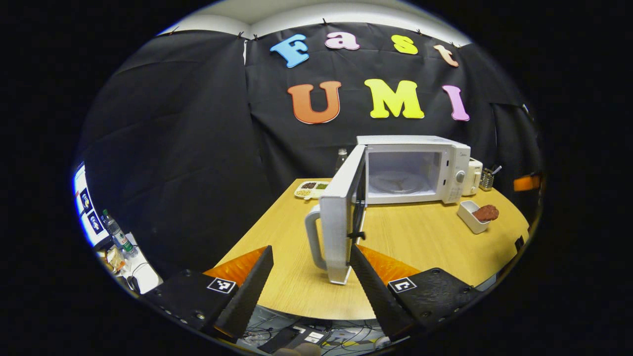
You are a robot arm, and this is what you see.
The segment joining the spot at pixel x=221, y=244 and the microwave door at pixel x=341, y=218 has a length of 849 mm.
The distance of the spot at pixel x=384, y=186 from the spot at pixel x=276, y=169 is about 624 mm.
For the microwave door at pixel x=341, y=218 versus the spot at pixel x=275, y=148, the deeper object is the spot at pixel x=275, y=148.
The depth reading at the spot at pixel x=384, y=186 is 553 mm.
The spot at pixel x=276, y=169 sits 921 mm from the camera.
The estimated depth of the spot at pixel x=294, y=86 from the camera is 752 mm.
